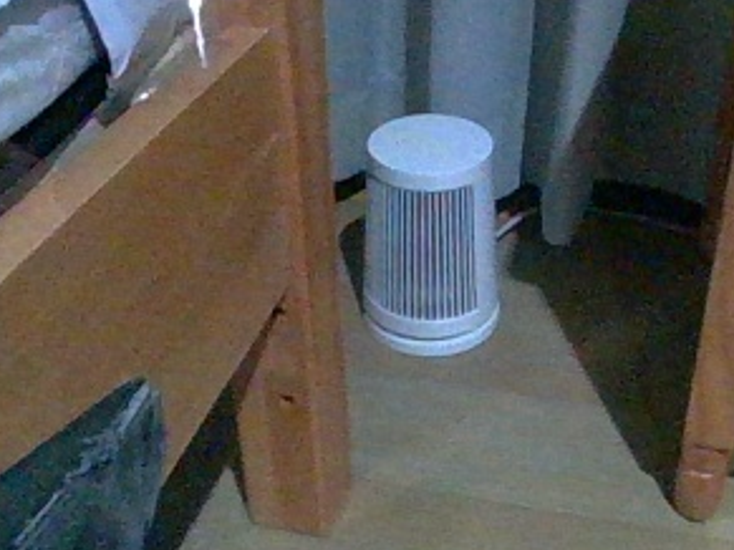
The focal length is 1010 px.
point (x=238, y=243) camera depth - 0.485 m
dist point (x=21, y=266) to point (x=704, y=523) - 0.569 m
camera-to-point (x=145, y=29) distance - 0.422 m
